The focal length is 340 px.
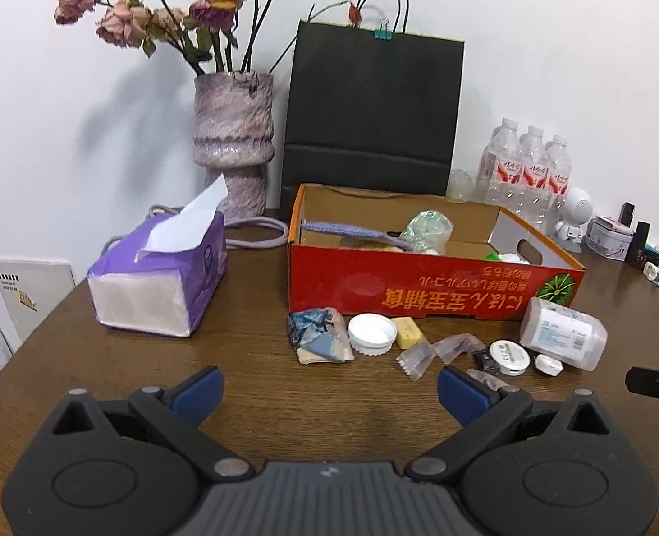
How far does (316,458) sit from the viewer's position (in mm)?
180

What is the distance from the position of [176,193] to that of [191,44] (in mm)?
311

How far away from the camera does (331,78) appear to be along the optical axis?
1.436 feet

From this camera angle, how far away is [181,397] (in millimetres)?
97

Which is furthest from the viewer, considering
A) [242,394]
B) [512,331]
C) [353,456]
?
[512,331]

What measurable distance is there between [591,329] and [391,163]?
14.06 inches

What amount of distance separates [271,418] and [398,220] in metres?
0.38

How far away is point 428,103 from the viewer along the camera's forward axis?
17.37 inches

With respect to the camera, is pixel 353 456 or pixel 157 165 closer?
pixel 353 456

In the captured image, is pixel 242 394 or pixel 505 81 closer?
pixel 242 394

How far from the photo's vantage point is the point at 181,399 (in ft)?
0.32

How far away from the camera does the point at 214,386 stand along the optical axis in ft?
0.40

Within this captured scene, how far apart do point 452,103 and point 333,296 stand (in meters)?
0.35

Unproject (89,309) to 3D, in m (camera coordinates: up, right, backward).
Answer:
(-0.040, -0.254, -0.290)

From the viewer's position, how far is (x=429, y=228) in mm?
436

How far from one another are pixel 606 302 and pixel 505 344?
293 mm

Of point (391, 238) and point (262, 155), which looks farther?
point (262, 155)

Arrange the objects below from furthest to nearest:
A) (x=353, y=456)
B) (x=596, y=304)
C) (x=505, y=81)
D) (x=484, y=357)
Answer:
(x=505, y=81), (x=596, y=304), (x=484, y=357), (x=353, y=456)

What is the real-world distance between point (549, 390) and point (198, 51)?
59.7 centimetres

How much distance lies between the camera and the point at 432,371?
0.26 m

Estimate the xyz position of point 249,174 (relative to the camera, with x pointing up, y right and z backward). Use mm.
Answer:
(148, -125, -510)

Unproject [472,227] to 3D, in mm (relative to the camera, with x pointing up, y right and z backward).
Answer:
(69, 233, -515)

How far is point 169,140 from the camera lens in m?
0.57
